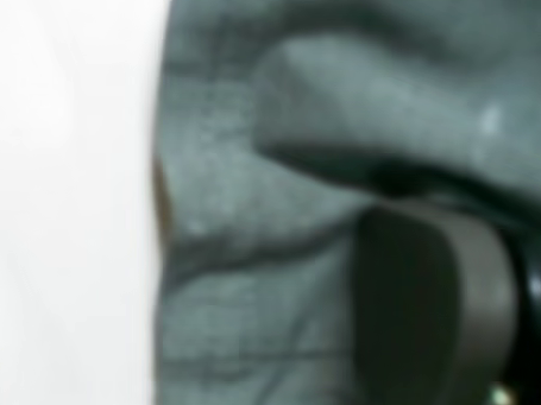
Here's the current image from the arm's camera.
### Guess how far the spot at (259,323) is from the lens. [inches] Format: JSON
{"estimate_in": 4.4}

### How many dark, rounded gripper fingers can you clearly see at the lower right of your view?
There is one clearly visible.

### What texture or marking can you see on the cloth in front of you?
It has creases and folds, with faint stitched seam lines near its edge.

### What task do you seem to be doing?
Handling or folding a garment

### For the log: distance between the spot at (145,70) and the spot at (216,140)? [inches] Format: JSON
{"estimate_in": 0.7}

